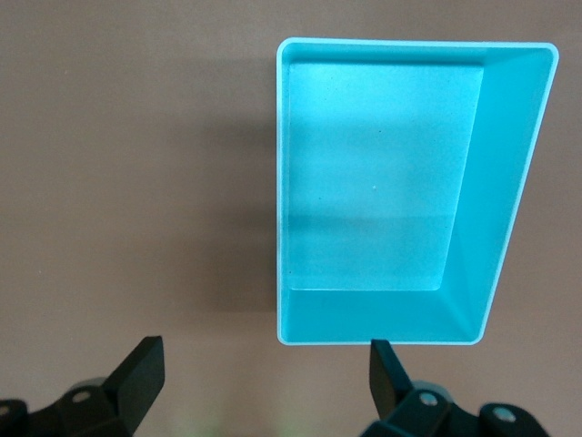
Question: So how far away from us is pixel (145, 163) in this picture, in cm?
Answer: 42.9 cm

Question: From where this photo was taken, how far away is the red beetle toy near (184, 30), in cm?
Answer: I can't find the red beetle toy in this picture.

Question: Identify whichever of pixel (162, 25) and pixel (549, 67) lies farther from the camera.
Answer: Pixel (162, 25)

Question: depth from camera for the box near (473, 314)
Give it in cm.
Answer: 41.9 cm

